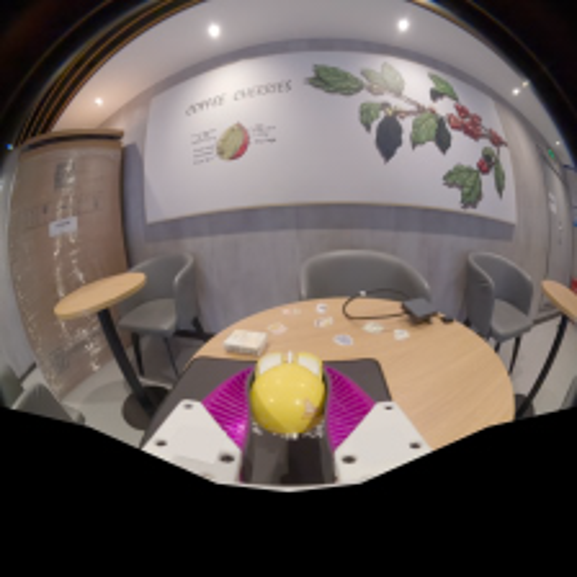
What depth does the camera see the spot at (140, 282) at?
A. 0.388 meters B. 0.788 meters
B
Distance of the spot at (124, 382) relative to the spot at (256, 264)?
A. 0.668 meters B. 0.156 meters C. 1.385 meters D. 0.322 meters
C
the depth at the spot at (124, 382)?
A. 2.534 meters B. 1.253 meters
B
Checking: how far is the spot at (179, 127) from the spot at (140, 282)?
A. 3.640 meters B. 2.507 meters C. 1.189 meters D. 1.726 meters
C
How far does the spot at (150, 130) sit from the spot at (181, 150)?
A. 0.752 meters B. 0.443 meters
B
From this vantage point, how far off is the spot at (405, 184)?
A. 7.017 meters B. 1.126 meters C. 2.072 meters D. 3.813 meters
B
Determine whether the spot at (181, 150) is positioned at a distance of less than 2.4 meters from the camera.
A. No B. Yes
B
